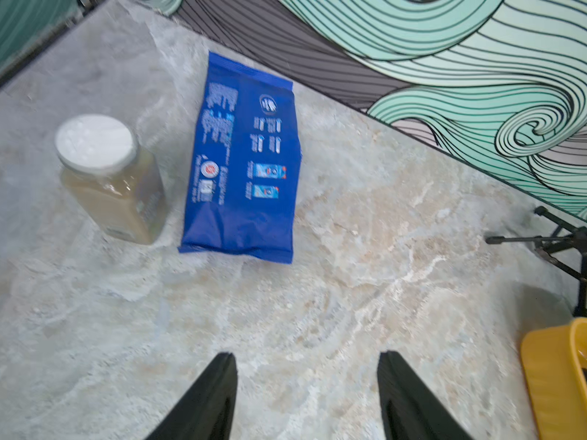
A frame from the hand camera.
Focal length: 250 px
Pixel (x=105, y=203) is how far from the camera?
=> Its depth is about 0.175 metres.
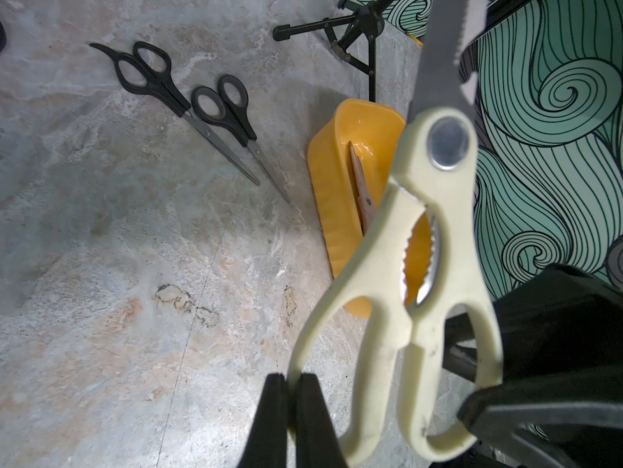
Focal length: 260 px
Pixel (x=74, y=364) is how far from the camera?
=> Its depth is about 0.158 metres.
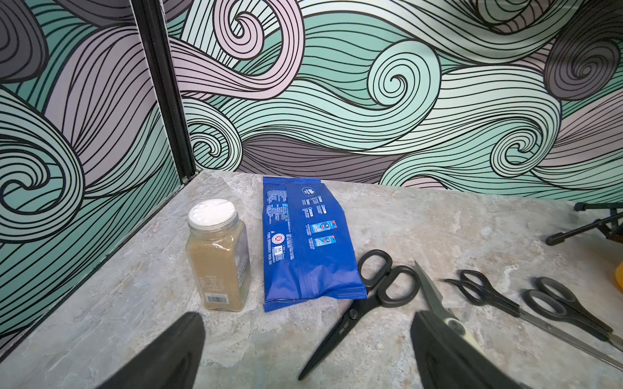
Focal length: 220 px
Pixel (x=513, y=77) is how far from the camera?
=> Its depth is about 0.405 metres.
